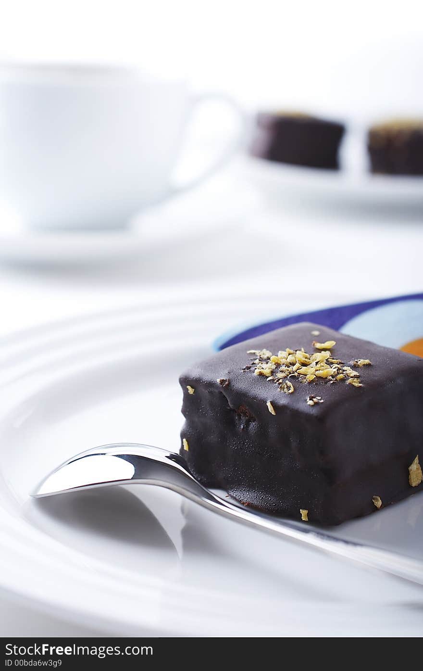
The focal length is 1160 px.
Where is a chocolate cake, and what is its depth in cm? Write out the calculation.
Position in the image: (297, 139)
Edges: (255, 133), (339, 145)
Size in pixels = √((339 − 255)² + (145 − 133)²) = 85 px
Real size ≈ 4.7 cm
Distance from the camera = focal length × real size ÷ size in pixels = 1160 × 4.7 ÷ 85 = 64.1 cm
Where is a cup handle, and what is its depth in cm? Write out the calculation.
Position in the image: (227, 149)
Edges: (183, 192), (233, 100)
Size in pixels = √((233 − 183)² + (192 − 100)²) = 105 px
Real size ≈ 4.5 cm
Distance from the camera = focal length × real size ÷ size in pixels = 1160 × 4.5 ÷ 105 = 49.7 cm
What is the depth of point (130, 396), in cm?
37.3
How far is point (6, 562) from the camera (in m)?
0.293
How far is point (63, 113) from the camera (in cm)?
45.9
